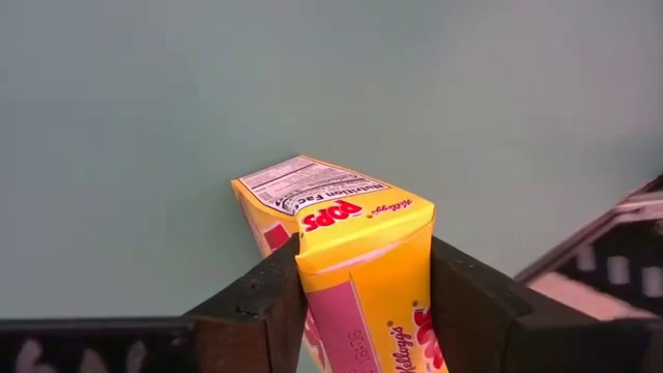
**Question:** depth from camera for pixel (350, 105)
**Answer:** 0.201 meters

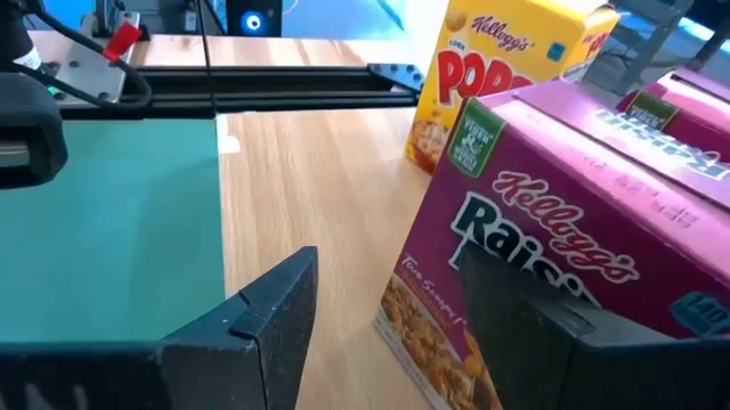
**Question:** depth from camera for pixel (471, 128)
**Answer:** 0.097 meters

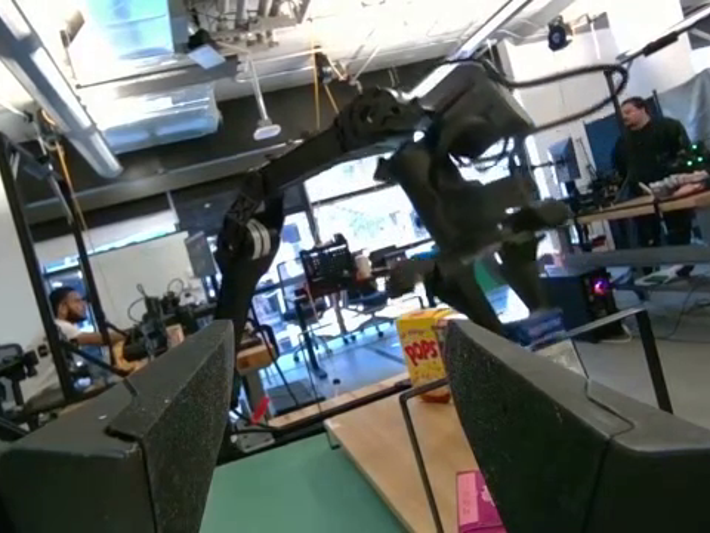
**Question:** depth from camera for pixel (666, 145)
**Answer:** 3.066 meters

